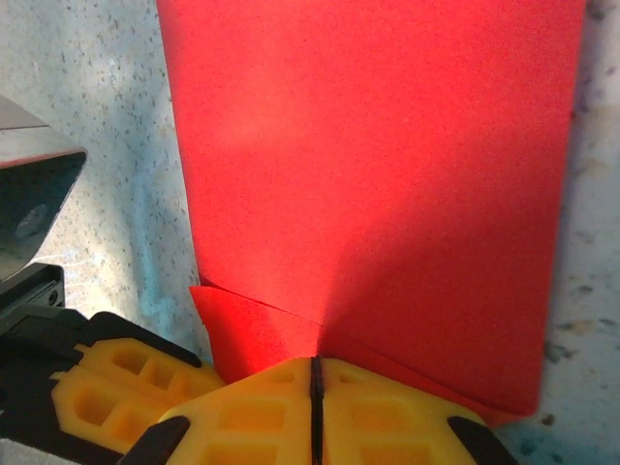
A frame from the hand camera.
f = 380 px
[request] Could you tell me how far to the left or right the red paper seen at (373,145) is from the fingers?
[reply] Maybe 10 mm right.
